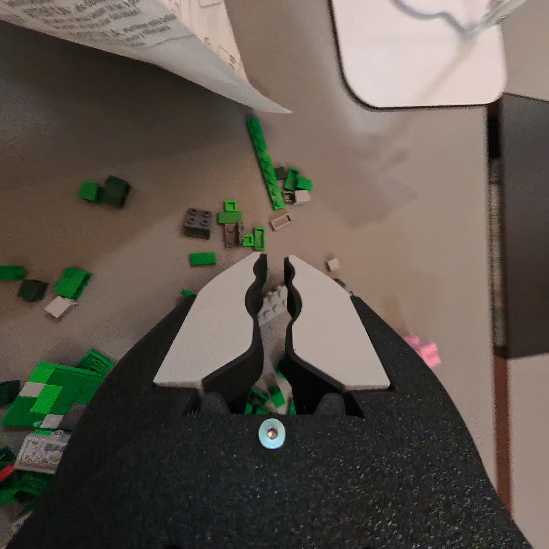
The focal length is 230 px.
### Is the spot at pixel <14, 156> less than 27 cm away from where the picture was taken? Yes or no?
yes

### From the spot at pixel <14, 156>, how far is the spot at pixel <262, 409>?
That's roughly 21.6 cm.

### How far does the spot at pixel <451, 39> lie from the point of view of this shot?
It's 20.0 cm away.

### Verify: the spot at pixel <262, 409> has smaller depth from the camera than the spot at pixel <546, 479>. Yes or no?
yes

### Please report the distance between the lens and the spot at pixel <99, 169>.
The spot at pixel <99, 169> sits about 14.2 cm away.

